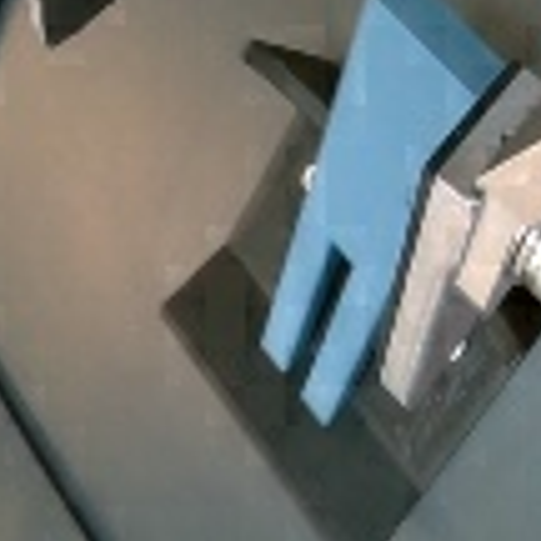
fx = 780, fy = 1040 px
What's the camera's distance to the spot at [212, 182]?
a. 37.1 cm
b. 21.6 cm
c. 63.5 cm
d. 12.6 cm
Answer: a.
Which object lies further away from the lens, the spot at [42, 503] or the spot at [267, 298]?
a. the spot at [42, 503]
b. the spot at [267, 298]
Answer: a.
Taking depth into account, what's the distance between the spot at [22, 508] and the spot at [212, 182]?
a. 10.1 cm
b. 17.2 cm
Answer: b.
Determine whether the spot at [22, 508] is positioned farther from the camera than the spot at [493, 368].
a. Yes
b. No
Answer: a.
How far off is the spot at [102, 508] from whoever took this picture?
a. 41.5 cm
b. 72.9 cm
Answer: a.
Say the depth of the spot at [112, 222].
a. 24.8 cm
b. 63.9 cm
c. 102.6 cm
d. 39.8 cm
Answer: d.
